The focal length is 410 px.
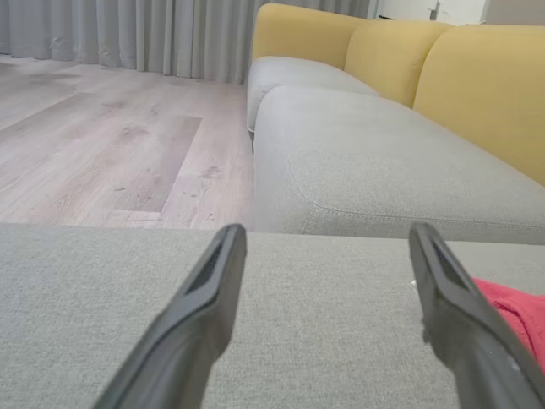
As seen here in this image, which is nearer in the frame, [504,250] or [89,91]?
[504,250]

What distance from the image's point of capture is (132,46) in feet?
11.192

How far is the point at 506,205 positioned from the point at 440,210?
0.424 ft

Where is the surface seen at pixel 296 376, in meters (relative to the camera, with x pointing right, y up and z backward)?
(0.014, -0.098, -0.235)

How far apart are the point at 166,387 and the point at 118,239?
0.338 meters

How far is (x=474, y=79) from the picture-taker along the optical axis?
1.176 m

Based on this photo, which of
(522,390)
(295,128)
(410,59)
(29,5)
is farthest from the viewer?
(29,5)

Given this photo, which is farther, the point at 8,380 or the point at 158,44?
the point at 158,44

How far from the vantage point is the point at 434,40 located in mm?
1531

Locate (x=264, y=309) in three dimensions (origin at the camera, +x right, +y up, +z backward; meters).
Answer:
(-0.005, -0.073, -0.289)

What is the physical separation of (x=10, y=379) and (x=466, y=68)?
1.350m

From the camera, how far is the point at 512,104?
980 millimetres

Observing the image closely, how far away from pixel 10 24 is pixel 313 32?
234.9 cm

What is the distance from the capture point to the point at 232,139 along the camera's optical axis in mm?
1995

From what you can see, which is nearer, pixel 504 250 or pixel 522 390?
pixel 522 390

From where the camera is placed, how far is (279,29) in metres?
2.626

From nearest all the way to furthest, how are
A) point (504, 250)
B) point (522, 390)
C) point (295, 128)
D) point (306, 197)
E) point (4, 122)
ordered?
point (522, 390) → point (504, 250) → point (306, 197) → point (295, 128) → point (4, 122)

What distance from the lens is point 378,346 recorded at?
259 millimetres

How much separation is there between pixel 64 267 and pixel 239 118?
2135 mm

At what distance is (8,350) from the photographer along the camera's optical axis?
243 mm

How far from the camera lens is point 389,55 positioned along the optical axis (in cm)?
187.2

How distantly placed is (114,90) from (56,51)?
1.113m

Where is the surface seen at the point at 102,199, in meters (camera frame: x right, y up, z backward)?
(-0.495, 0.017, -1.284)
